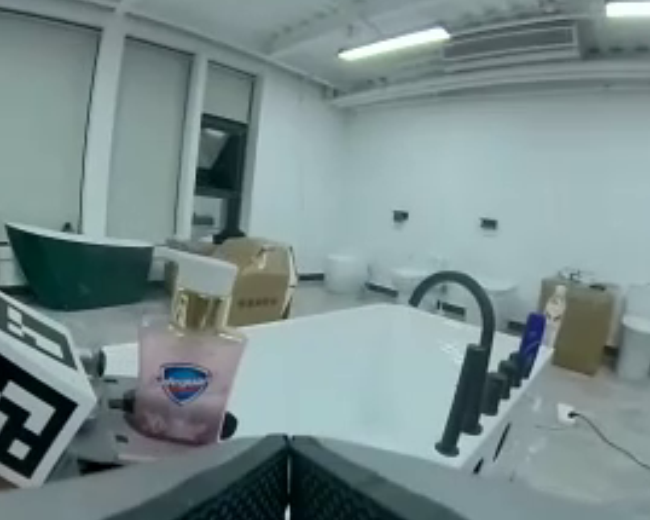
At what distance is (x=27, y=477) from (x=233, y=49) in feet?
14.577

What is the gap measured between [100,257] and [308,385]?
7.254ft

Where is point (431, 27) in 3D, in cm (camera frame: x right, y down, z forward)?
(88.2, -187.3, 264.6)

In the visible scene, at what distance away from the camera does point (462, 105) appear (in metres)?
3.833

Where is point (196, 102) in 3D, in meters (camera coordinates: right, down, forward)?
(-1.343, -1.685, 3.575)

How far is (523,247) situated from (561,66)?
1735 mm

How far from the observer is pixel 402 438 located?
1.345m

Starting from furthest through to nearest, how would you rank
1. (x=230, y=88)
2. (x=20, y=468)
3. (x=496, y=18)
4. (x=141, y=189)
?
(x=230, y=88)
(x=141, y=189)
(x=496, y=18)
(x=20, y=468)

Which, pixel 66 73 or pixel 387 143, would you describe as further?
pixel 387 143

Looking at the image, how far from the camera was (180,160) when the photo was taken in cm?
369.4

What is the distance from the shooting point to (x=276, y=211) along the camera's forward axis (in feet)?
14.566

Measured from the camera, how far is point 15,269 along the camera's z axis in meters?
2.564

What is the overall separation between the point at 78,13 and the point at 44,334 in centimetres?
389.9

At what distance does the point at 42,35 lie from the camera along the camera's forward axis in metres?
2.461

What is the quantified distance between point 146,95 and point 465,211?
3597mm

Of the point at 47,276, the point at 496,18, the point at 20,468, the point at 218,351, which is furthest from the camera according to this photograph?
the point at 496,18

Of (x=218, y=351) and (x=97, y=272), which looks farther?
(x=97, y=272)

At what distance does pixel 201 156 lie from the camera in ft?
12.797

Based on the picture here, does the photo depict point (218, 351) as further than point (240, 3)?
No

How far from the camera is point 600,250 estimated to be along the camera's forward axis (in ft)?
9.735

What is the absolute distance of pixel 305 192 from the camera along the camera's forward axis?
469.1 cm

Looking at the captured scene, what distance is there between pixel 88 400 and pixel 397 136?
4.674 m

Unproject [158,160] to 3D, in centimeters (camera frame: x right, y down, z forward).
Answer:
(-174.0, -105.3, 353.8)
